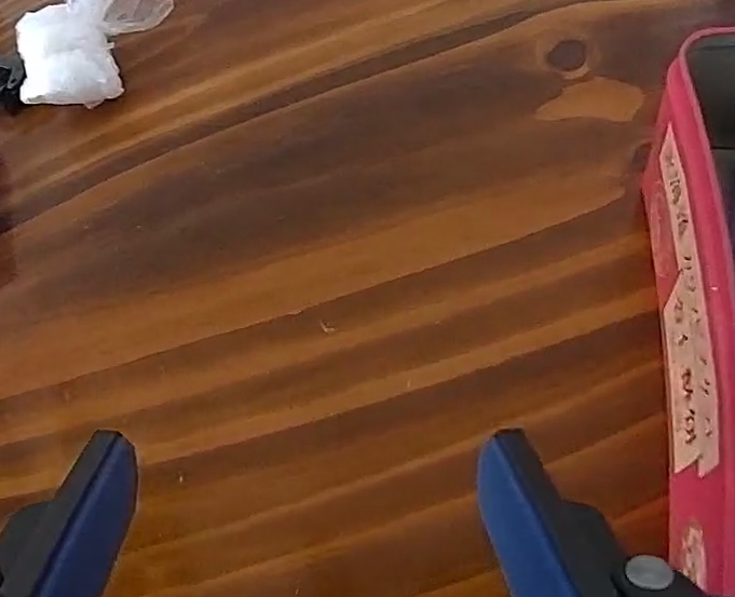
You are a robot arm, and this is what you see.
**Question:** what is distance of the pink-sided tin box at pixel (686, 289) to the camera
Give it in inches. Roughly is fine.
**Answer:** 6 inches

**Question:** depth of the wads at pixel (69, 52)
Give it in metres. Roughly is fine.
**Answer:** 0.25 metres

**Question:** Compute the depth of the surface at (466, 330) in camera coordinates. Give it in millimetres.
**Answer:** 197 millimetres

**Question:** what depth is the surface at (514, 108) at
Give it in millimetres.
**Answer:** 230 millimetres

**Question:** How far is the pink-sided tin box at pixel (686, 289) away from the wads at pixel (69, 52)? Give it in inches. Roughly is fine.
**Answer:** 10 inches

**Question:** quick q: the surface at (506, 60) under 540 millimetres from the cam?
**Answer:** yep

